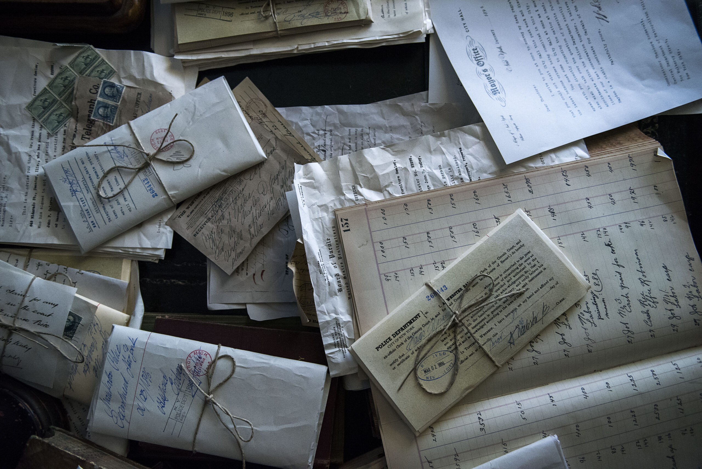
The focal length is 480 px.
The folded paper packet located at (468, 321) has a depth from the camera of 17 inches.
The distance from the camera to point (58, 384) is 19 inches.
From the lens, the white paper bundle located at (166, 170) is about 20 inches away.
